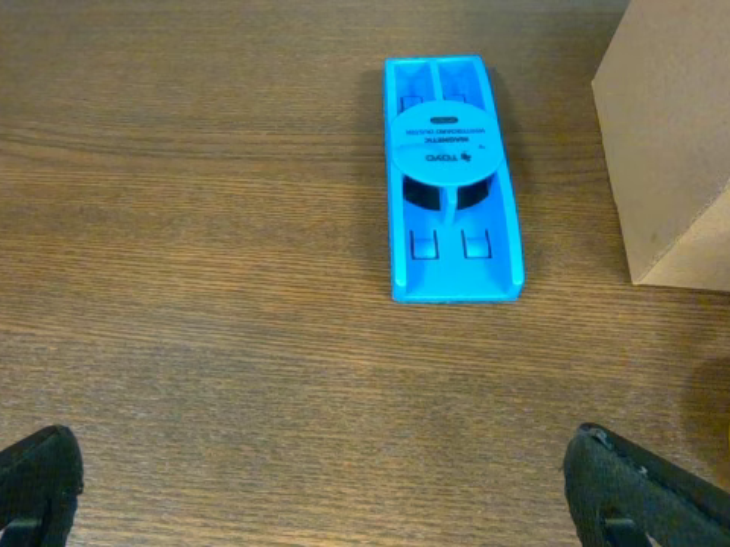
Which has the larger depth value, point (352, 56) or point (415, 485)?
I think point (352, 56).
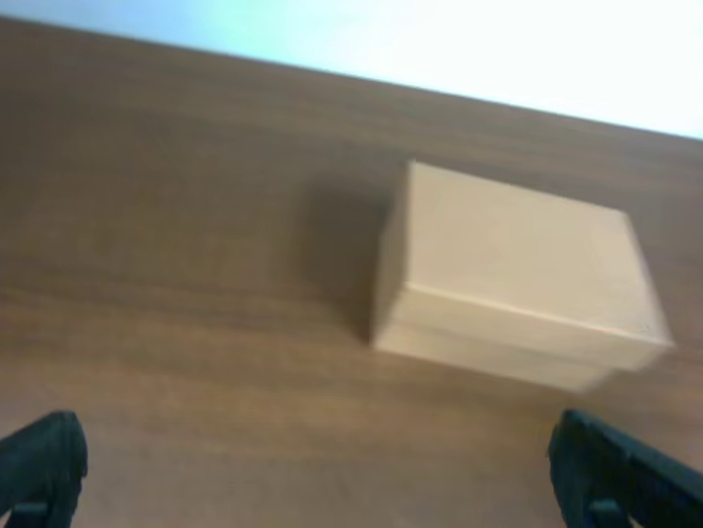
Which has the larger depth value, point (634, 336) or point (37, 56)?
I think point (37, 56).
